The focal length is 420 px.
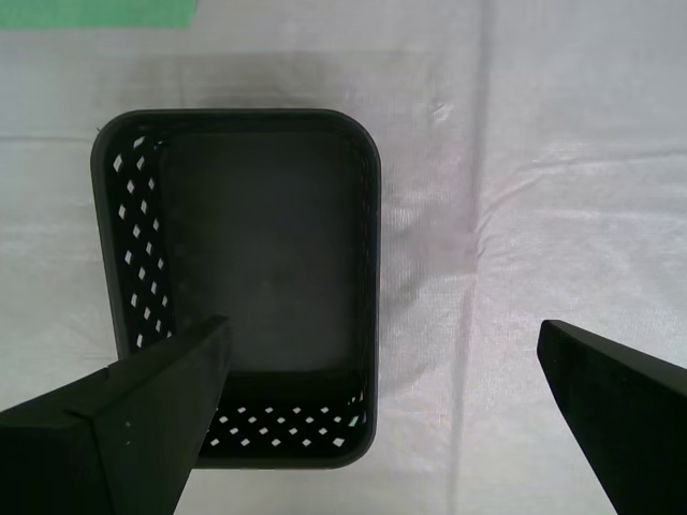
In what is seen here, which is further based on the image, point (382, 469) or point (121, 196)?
point (382, 469)

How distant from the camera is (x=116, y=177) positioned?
0.20 m

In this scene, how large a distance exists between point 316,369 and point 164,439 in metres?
0.21

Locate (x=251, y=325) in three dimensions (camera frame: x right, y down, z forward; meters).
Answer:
(-0.066, 0.043, 0.273)

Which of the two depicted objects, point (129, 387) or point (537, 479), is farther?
point (537, 479)

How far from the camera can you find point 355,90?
23.8 centimetres

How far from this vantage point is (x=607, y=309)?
0.27 meters

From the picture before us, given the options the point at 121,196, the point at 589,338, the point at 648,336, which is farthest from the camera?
the point at 648,336

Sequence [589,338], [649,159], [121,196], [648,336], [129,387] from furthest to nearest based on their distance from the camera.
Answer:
1. [648,336]
2. [649,159]
3. [121,196]
4. [589,338]
5. [129,387]

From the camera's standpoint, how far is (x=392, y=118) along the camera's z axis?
9.52 inches

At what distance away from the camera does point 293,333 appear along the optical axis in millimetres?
274

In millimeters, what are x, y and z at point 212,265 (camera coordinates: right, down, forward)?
(-89, 4, 263)

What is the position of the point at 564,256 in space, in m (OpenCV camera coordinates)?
(0.134, -0.002, 0.262)

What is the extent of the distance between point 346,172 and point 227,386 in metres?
0.17

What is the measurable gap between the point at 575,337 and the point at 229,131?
212mm

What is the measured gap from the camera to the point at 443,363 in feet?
0.92

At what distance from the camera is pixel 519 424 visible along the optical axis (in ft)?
0.96

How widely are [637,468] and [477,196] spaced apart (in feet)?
0.64

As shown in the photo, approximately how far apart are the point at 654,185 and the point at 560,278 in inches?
3.06

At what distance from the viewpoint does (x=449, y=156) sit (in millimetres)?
247

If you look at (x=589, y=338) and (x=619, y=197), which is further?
(x=619, y=197)

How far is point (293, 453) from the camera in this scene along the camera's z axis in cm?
24.1

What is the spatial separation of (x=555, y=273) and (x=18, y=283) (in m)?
0.35
